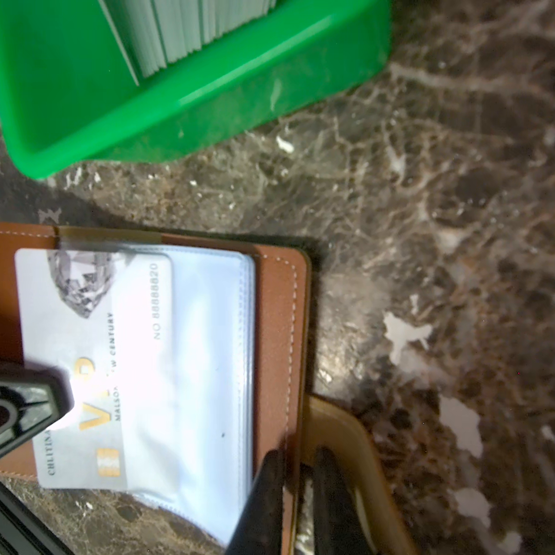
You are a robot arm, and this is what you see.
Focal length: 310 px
If a marble started at the bright green plastic tray at [75, 110] and rolled straight toward the left edge of the photo, would it cross the photo's centre line?
no
If the white VIP credit card at [93, 299] were slid left in the camera's view with the gripper held still, would the two get closer?
no
Could the gripper sweep through the whole left half of the photo and hit the part of the bright green plastic tray at [75, 110]?
yes
